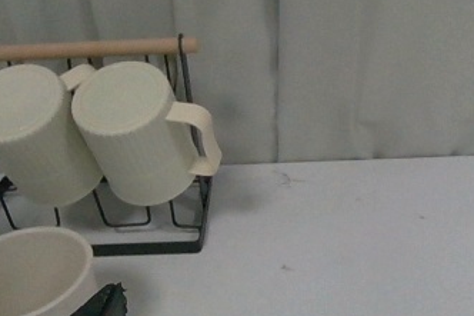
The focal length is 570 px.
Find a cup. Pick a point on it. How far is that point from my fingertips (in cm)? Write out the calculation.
Where the fingertips would meet: at (332, 287), depth ~ 10.0 cm
Cup: at (133, 123), depth ~ 40.9 cm
Forward = object depth - fingertip depth = 40.9 - 10.0 = 30.9 cm
Right of the fingertips ~ -11.9 cm
Down from the fingertips ~ -4.9 cm
Total distance = sqrt(forward**2 + right**2 + down**2) = sqrt(30.9**2 + (-11.9)**2 + (-4.9)**2) = 33.5 cm
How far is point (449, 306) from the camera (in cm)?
45.1
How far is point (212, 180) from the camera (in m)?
0.62
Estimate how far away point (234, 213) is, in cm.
56.4
